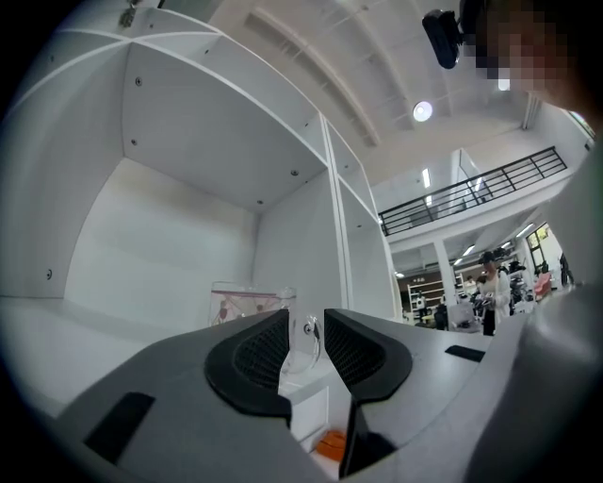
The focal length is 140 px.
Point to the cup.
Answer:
(246, 305)

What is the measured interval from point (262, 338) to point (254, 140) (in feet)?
0.847

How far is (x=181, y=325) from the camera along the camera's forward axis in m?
0.194

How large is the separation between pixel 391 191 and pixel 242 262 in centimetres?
520.5

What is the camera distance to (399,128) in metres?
3.517

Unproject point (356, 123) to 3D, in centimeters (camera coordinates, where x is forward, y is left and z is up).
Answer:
(355.8, -161.5, 369.8)

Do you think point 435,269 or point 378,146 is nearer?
point 435,269

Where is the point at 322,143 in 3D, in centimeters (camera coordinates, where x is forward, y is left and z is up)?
(29.6, -4.2, 22.9)

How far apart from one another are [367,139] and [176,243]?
18.801ft

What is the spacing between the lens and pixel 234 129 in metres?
0.174

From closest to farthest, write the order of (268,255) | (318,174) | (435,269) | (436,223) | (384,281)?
(318,174) < (268,255) < (384,281) < (436,223) < (435,269)

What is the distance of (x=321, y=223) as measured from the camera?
227 mm

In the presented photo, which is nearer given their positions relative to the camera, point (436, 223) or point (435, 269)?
point (436, 223)

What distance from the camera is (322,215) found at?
0.231m

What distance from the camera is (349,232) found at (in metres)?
0.498

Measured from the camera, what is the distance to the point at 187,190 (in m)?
0.264

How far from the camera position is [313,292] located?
0.198m

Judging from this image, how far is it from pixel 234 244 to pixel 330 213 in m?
0.239
